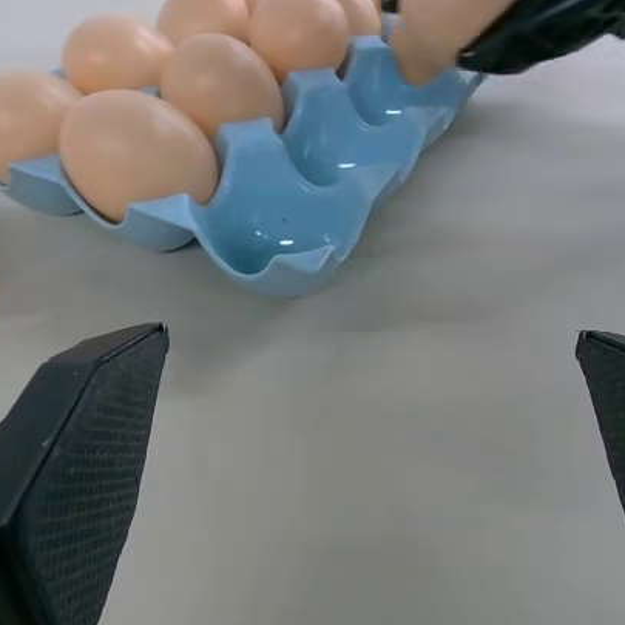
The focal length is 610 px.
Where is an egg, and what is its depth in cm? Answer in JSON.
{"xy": [131, 148], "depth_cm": 17.4}
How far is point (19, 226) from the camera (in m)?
0.213
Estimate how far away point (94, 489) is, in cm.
7.1
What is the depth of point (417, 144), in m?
0.223
